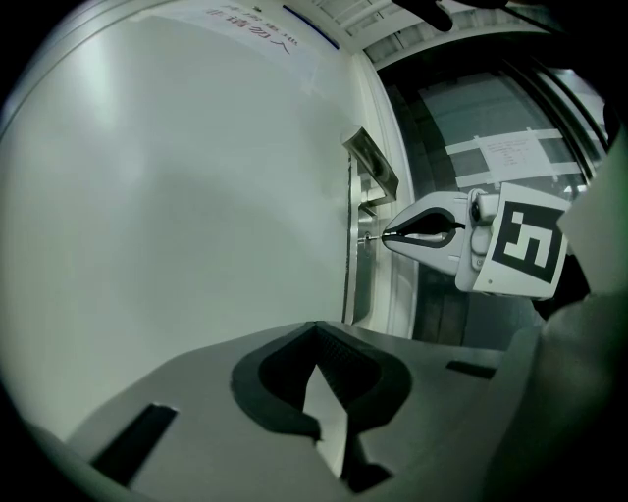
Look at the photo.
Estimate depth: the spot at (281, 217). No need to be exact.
13 centimetres, roughly.

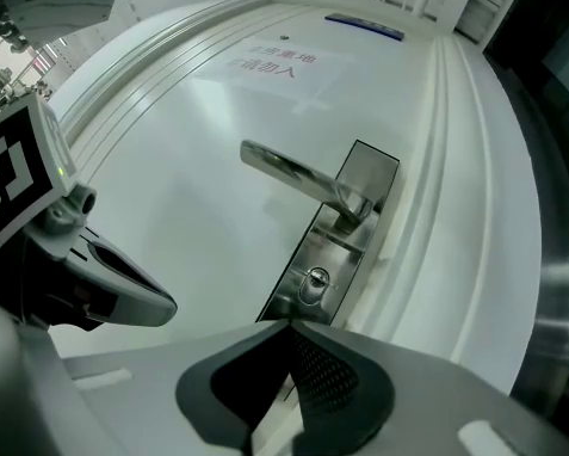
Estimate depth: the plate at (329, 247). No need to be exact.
18 centimetres, roughly.

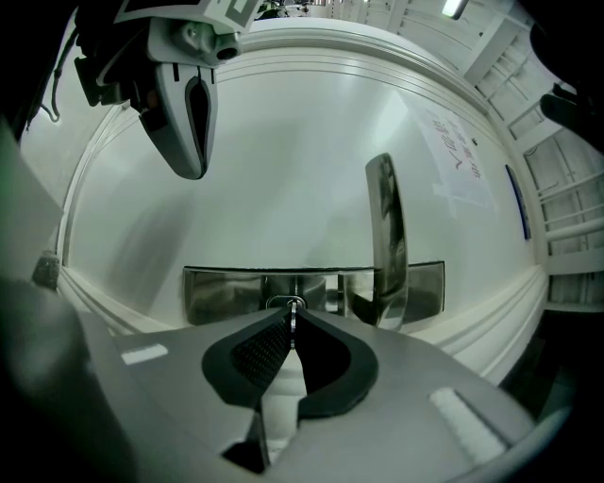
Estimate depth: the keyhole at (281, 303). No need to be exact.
13 centimetres, roughly.

